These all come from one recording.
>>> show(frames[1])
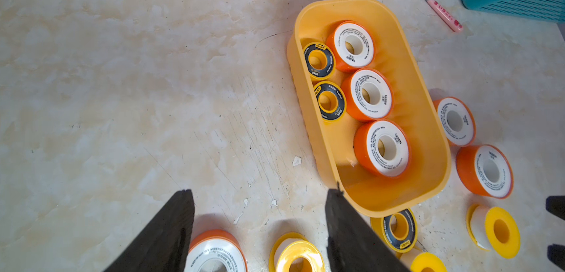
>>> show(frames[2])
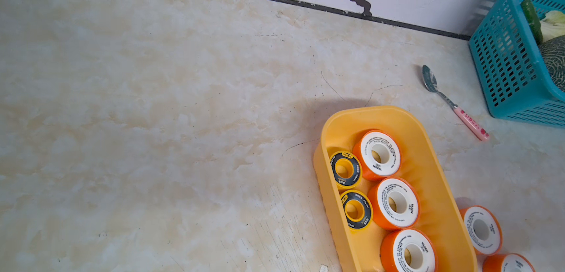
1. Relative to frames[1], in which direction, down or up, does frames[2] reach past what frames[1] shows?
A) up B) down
A)
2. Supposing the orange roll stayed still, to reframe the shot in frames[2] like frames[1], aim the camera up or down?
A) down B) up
A)
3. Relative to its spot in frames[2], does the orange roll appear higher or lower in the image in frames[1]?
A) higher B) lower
A)
